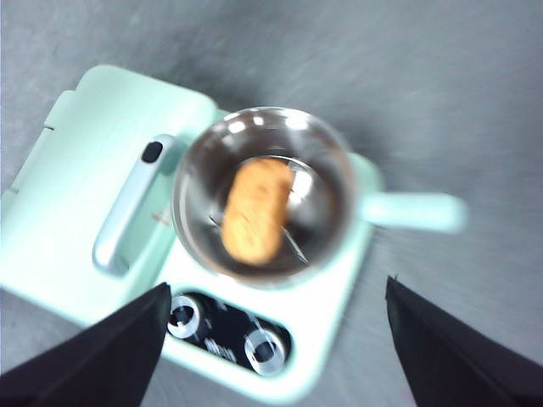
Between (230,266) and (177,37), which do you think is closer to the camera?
(230,266)

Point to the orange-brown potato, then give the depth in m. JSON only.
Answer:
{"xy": [254, 211], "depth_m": 0.307}

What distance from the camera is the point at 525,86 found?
0.464m

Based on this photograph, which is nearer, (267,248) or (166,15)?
(267,248)

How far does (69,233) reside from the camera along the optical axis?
1.220 ft

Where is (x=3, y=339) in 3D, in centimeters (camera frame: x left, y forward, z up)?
(31.8, 44.3, -15.9)

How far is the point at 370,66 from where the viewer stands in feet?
1.605

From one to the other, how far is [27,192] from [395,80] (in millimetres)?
435

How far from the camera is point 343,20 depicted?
20.00 inches

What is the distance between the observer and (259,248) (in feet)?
1.024

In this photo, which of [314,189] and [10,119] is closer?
[314,189]

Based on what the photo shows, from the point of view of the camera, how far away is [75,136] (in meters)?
0.399

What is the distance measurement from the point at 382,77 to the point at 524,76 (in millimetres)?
170

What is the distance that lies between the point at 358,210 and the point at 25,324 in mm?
407

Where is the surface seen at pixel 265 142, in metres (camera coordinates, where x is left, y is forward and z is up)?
(0.011, 0.328, 0.051)

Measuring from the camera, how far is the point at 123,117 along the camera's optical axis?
396mm

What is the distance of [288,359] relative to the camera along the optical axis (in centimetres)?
35.7

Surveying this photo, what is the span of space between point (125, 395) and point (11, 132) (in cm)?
54.5
